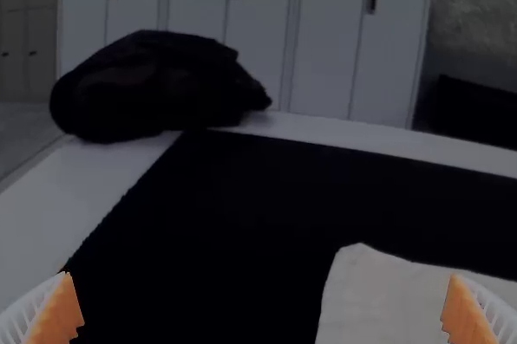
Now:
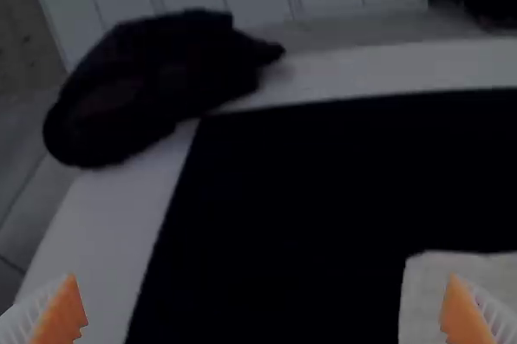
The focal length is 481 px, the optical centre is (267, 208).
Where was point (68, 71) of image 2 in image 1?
hidden
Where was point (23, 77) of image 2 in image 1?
[18, 90]
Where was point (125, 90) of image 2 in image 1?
[134, 79]
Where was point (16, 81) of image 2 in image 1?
[10, 92]
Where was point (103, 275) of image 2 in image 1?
[70, 206]
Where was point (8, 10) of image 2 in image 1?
[26, 18]
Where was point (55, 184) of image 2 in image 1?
hidden
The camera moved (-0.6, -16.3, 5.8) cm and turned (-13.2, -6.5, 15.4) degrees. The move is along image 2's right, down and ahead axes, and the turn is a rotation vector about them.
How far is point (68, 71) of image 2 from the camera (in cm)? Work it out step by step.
Same point in image 1: hidden, so can't triangulate
Depth by eye ≈ 369.0 cm
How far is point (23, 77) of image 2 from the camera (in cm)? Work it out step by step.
Same point in image 1: (18, 90)
Lens distortion: too large to triangulate
Depth by eye ≈ 378.4 cm
